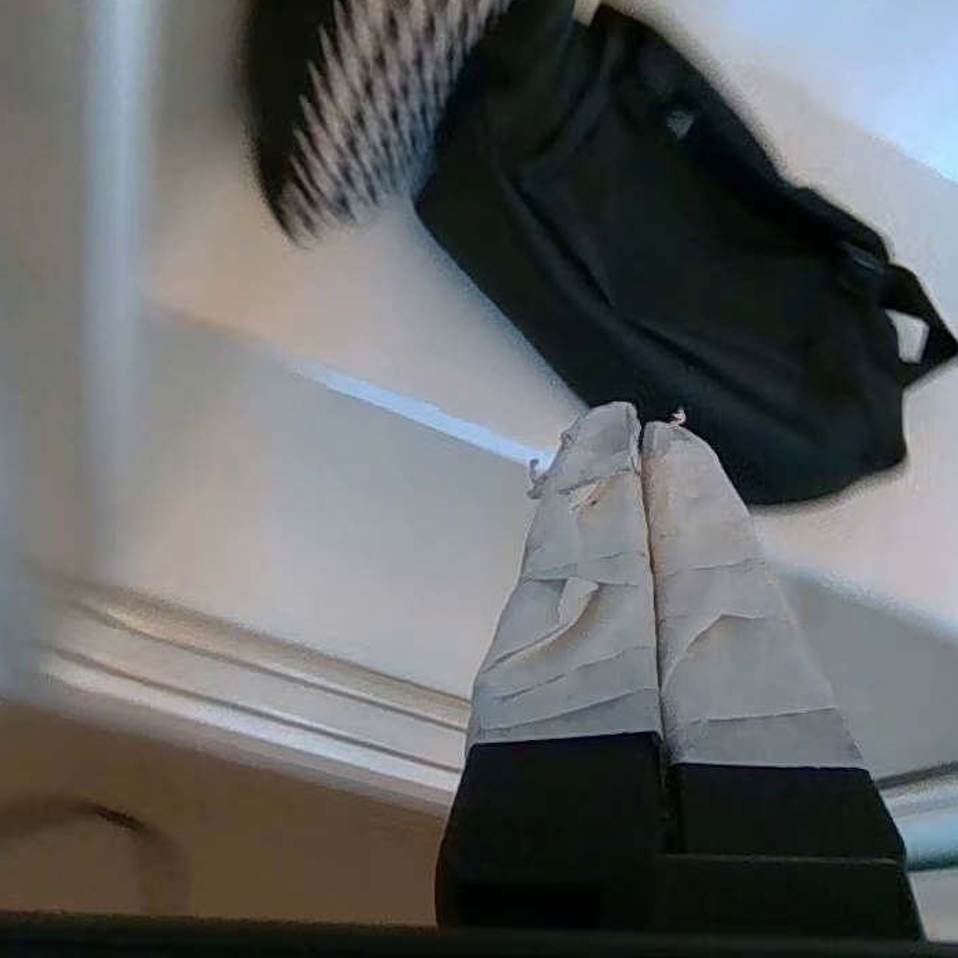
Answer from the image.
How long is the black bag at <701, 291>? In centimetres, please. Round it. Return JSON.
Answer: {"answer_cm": 33}
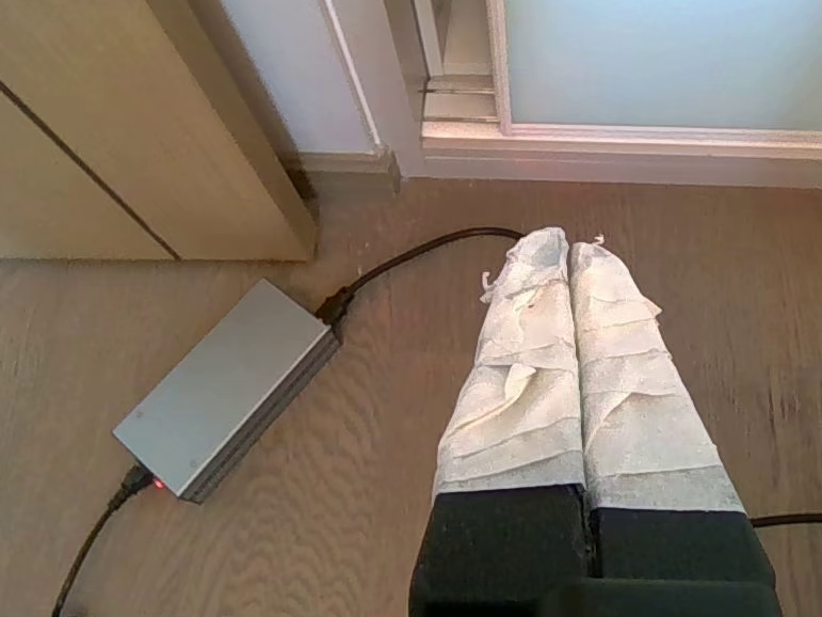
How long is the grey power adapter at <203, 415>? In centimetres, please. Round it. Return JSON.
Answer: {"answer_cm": 21}
